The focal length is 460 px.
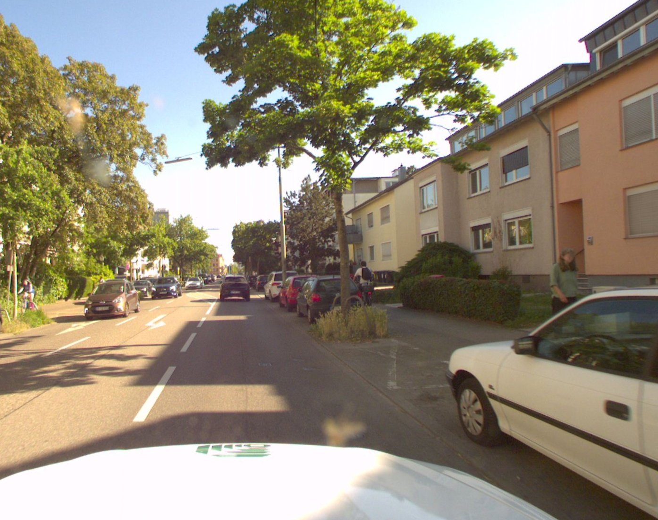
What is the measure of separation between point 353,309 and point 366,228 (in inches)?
1443

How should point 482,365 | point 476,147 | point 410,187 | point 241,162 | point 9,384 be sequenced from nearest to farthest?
point 482,365 → point 9,384 → point 476,147 → point 241,162 → point 410,187

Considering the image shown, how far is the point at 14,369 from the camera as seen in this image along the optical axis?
23.5 feet

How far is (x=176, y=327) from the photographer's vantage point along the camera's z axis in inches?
520

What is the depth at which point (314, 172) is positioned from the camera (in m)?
10.7

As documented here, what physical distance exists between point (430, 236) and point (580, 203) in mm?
11803

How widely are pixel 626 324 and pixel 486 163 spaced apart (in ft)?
82.4

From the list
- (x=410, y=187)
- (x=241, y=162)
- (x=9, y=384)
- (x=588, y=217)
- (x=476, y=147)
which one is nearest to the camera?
(x=9, y=384)

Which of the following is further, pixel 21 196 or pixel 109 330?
pixel 21 196

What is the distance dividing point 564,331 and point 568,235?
19866 mm

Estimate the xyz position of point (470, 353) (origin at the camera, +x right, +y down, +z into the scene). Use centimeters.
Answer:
(120, 83, 448)

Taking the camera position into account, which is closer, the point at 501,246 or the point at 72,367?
the point at 72,367

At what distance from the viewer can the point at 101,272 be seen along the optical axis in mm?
40363

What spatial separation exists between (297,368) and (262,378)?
99 cm

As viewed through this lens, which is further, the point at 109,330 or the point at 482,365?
the point at 109,330

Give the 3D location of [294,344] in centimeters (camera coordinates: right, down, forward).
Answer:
(-85, 183, 1018)

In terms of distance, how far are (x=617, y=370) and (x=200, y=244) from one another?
72.6 m

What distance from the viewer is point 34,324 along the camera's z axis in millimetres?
14032

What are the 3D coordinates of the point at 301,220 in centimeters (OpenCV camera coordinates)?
(-317, -388, 4609)

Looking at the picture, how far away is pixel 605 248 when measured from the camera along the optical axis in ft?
63.2

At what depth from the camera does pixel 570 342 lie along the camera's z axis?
354cm

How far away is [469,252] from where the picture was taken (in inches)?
1098

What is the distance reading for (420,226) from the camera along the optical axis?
32651 millimetres
